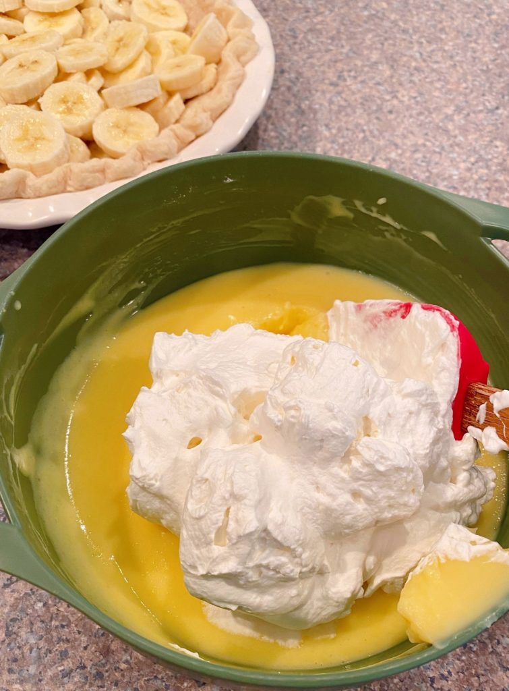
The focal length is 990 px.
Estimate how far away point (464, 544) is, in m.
0.336
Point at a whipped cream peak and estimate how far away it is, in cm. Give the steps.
Pixel: (305, 458)
Opposite edges: (131, 496), (468, 436)
Apparent span = sqrt((468 - 131)^2 + (496 - 436)^2) = 342 px
Physical span ≈ 11.9 cm
Depth = focal length * physical span / apparent span = 990 * 11.9 / 342 = 34.4 cm
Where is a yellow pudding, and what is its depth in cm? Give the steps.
Pixel: (104, 457)
Opposite edges: (170, 295), (201, 654)
Apparent span = sqrt((201 - 170)^2 + (654 - 295)^2) = 360 px
Physical span ≈ 14.6 cm
Depth = focal length * physical span / apparent span = 990 * 14.6 / 360 = 40.1 cm
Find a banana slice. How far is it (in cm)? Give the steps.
Pixel: (123, 130)
Opposite edges: (93, 136), (156, 122)
Apparent span = sqrt((156 - 93)^2 + (136 - 122)^2) = 65 px
Physical span ≈ 3.3 cm
Depth = focal length * physical span / apparent span = 990 * 3.3 / 65 = 50.3 cm
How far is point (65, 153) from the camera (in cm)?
49.1
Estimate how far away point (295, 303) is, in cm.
44.6
